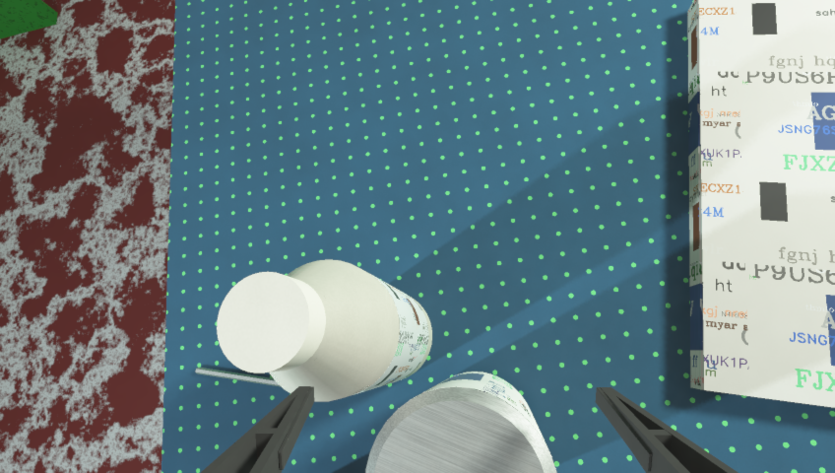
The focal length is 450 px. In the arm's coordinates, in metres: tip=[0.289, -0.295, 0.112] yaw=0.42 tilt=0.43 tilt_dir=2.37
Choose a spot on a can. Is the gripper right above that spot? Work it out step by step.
Can: at (462, 432)
Where the gripper would land: (478, 371)
Offset right in the picture ≈ 0.000 m
Offset up in the picture ≈ -0.014 m
Picture right, in the arm's axes = (cos(yaw), sin(yaw)) = (cos(0.42), sin(0.42)) = (0.913, 0.408)
Picture up, in the arm's axes = (-sin(yaw), cos(yaw)) = (-0.408, 0.913)
Move = offset right × picture right + offset up × picture up = 0.000 × (0.913, 0.408) + (-0.014) × (-0.408, 0.913) = (0.006, -0.013) m
Goal = tip + move = (0.289, -0.295) + (0.006, -0.013) = (0.295, -0.308) m
Length of the move = √(0.006² + (-0.013)²) = 0.014 m
Lined up (within 0.02 m)? 0.014 < 0.02, so yes
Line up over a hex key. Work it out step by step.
Hex key: at (236, 376)
Where the gripper would land: (478, 371)
Offset right in the picture ≈ -0.157 m
Offset up in the picture ≈ -0.004 m
Picture right, in the arm's axes = (cos(yaw), sin(yaw)) = (cos(0.42), sin(0.42)) = (0.913, 0.408)
Picture up, in the arm's axes = (-sin(yaw), cos(yaw)) = (-0.408, 0.913)
Move = offset right × picture right + offset up × picture up = -0.157 × (0.913, 0.408) + (-0.004) × (-0.408, 0.913) = (-0.142, -0.068) m
Goal = tip + move = (0.289, -0.295) + (-0.142, -0.068) = (0.147, -0.363) m
Length of the move = √((-0.142)² + (-0.068)²) = 0.157 m
Lined up to begin with (within 0.02 m)? 0.157 ≥ 0.02, so no
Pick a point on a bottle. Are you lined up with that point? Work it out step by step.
Bottle: at (339, 329)
Where the gripper would land: (478, 371)
Offset right in the picture ≈ -0.040 m
Offset up in the picture ≈ 0.020 m
Picture right, in the arm's axes = (cos(yaw), sin(yaw)) = (cos(0.42), sin(0.42)) = (0.913, 0.408)
Picture up, in the arm's axes = (-sin(yaw), cos(yaw)) = (-0.408, 0.913)
Move = offset right × picture right + offset up × picture up = -0.040 × (0.913, 0.408) + 0.020 × (-0.408, 0.913) = (-0.045, 0.002) m
Goal = tip + move = (0.289, -0.295) + (-0.045, 0.002) = (0.244, -0.293) m
Length of the move = √((-0.045)² + 0.002²) = 0.045 m
Lined up (within 0.02 m)? 0.045 ≥ 0.02, so no
